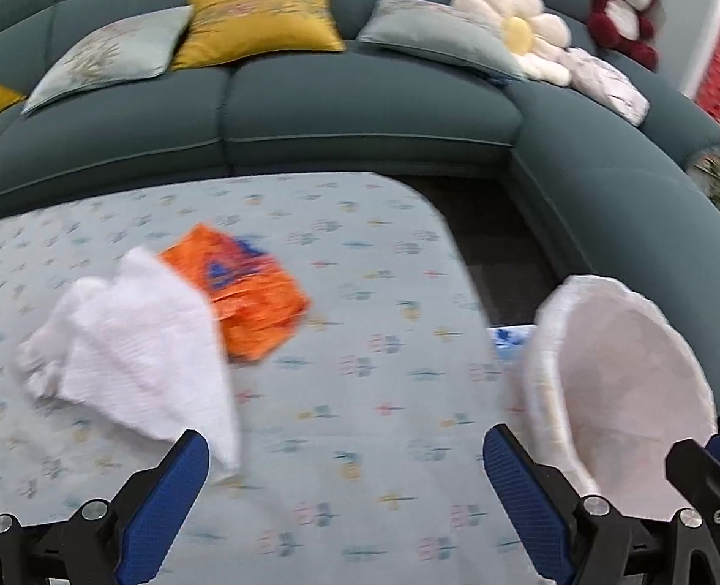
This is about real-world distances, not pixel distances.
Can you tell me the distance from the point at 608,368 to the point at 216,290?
1.405 ft

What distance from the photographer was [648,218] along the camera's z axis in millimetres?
557

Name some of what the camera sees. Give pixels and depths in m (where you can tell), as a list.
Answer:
- red plush toy (621,0)
- patterned tablecloth (342,539): 0.189 m
- flower pillow (517,30): 1.032 m
- white tissue (134,349): 0.207 m
- dark teal sofa (342,110): 0.728 m
- orange wrapper (244,297): 0.265 m

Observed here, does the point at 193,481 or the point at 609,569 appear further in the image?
the point at 193,481

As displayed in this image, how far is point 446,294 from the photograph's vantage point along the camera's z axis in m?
0.32

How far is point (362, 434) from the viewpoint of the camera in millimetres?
234

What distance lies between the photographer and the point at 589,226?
0.61 meters

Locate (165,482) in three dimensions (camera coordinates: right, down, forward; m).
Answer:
(-0.049, 0.047, 0.077)

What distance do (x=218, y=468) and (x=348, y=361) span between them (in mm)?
118

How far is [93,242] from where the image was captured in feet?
1.04

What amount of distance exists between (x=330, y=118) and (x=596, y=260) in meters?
0.59

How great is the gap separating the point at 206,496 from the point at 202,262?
0.19 m

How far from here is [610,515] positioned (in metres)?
0.06

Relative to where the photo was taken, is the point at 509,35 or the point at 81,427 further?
the point at 509,35

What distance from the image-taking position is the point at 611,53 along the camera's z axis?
1.14 meters

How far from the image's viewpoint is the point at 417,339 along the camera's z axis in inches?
11.28

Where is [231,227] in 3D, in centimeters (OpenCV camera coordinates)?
(-12.3, -6.4, 34.5)

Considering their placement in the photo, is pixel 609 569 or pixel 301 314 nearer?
pixel 609 569
